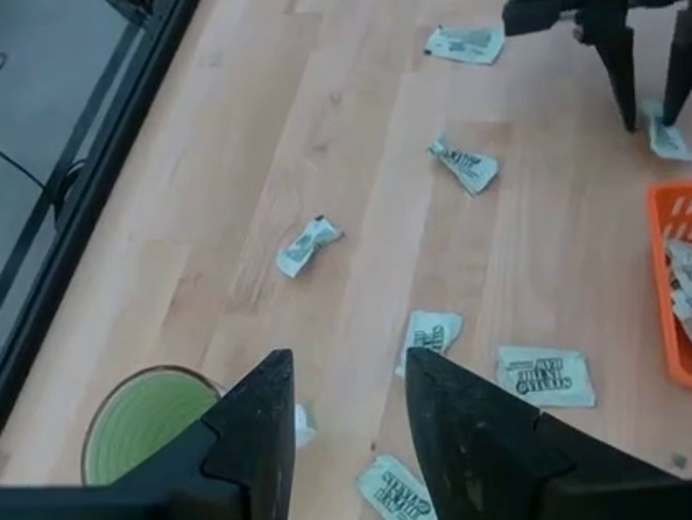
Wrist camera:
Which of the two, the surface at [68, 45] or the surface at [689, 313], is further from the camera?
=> The surface at [68, 45].
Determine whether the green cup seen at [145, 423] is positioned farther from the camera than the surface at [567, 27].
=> No.
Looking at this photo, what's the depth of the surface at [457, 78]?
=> Approx. 45.1cm.
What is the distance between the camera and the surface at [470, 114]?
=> Approx. 43.2cm.
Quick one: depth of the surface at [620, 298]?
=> Approx. 34.5cm.
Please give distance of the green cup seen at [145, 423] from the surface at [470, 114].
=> Approx. 32.9cm.
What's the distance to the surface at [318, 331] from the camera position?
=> Approx. 38.3cm.
